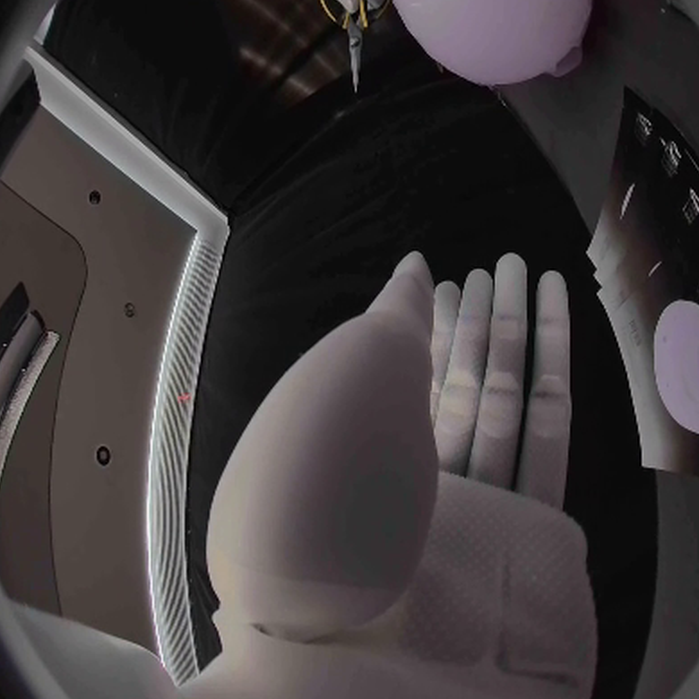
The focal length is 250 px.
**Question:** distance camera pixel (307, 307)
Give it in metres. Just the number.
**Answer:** 0.900

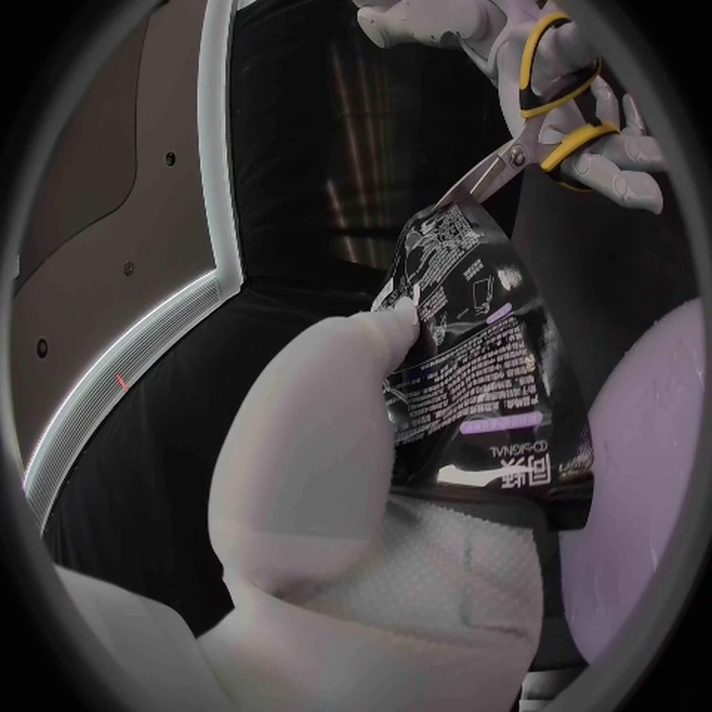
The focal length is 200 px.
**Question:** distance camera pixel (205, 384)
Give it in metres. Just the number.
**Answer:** 0.803

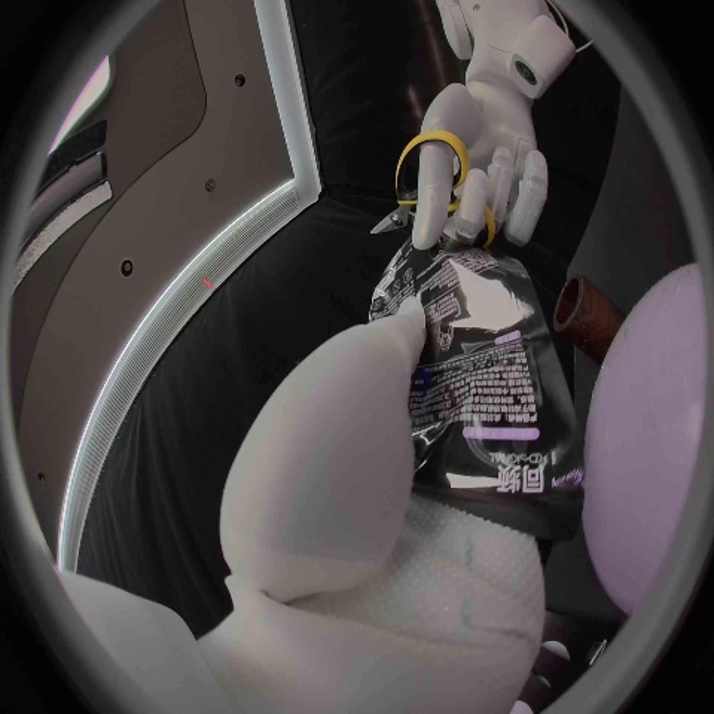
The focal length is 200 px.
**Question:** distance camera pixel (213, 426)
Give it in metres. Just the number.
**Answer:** 0.676

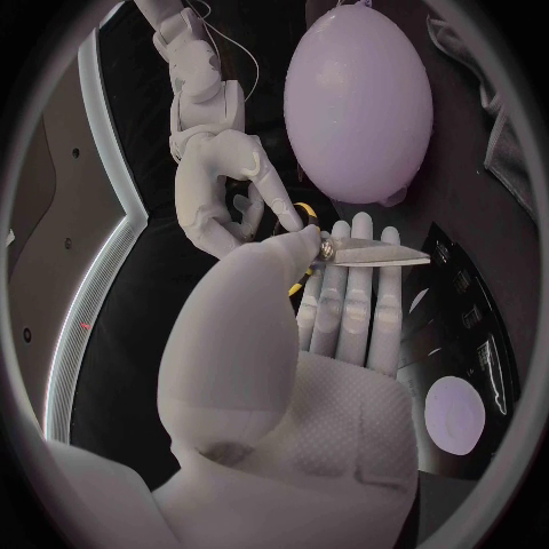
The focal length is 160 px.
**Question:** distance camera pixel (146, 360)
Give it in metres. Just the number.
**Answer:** 0.542

